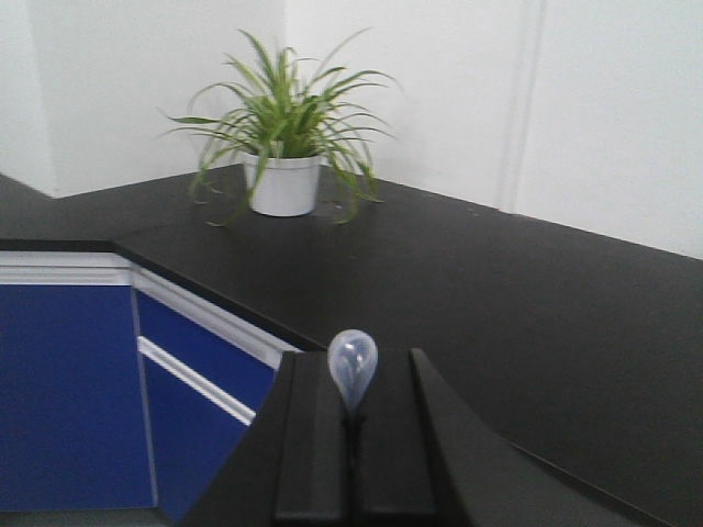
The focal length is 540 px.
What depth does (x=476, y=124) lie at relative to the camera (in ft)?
4.108

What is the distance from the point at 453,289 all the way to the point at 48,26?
0.929m

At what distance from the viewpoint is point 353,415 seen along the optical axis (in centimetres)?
9.7

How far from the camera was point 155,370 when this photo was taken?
3.461 ft

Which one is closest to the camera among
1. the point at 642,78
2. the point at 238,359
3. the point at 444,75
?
the point at 238,359

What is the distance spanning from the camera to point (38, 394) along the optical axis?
42.71 inches

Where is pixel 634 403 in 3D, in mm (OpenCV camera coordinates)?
(311, 173, 599)

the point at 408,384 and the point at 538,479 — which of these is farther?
the point at 408,384

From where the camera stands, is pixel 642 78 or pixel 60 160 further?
pixel 60 160

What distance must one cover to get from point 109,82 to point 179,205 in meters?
0.317

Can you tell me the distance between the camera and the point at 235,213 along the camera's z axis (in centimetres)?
112.7

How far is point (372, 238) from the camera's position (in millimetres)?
1040

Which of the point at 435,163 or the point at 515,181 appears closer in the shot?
the point at 515,181

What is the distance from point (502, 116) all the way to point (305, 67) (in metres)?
0.610

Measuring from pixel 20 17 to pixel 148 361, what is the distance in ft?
2.349

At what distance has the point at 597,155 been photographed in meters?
1.102

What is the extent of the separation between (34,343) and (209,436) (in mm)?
389

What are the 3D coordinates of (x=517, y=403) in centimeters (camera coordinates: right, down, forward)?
(18.1, 17.1, 59.1)

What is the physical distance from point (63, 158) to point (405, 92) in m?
0.796

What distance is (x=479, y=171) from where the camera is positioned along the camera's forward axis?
4.192ft

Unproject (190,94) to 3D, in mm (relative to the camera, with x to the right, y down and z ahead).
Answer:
(-399, -377, 1349)

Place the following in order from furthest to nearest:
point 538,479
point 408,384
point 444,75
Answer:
1. point 444,75
2. point 408,384
3. point 538,479

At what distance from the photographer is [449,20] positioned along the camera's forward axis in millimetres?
1227
